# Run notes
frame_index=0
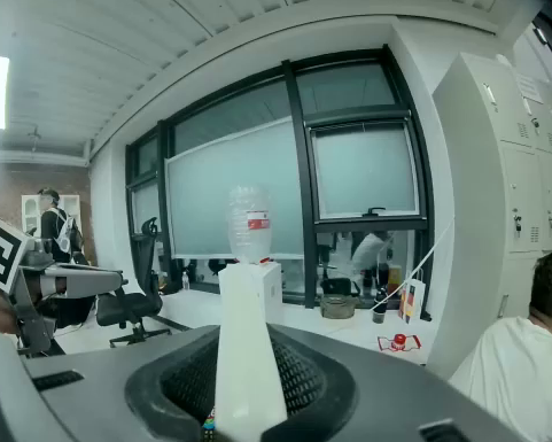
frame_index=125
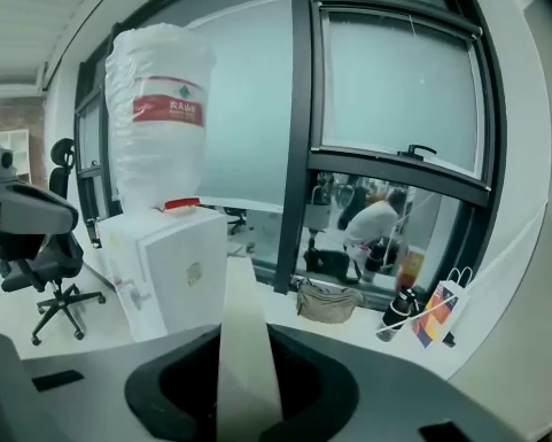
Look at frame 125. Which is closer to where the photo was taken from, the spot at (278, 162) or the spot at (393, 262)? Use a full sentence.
Measured from the camera, the closer of the spot at (278, 162) and the spot at (393, 262) is the spot at (278, 162).

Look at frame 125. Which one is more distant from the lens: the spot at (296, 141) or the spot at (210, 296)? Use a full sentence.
From the camera's viewpoint, the farther of the spot at (296, 141) and the spot at (210, 296) is the spot at (296, 141).

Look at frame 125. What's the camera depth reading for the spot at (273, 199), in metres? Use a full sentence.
The range from the camera to the spot at (273, 199) is 0.88 metres.

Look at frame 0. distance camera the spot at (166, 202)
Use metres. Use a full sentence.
From where the picture was taken, the spot at (166, 202) is about 1.91 metres away.

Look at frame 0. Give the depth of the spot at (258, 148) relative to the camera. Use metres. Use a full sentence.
From the look of it, the spot at (258, 148) is 1.56 metres from the camera.

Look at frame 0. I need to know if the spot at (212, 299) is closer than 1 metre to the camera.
no

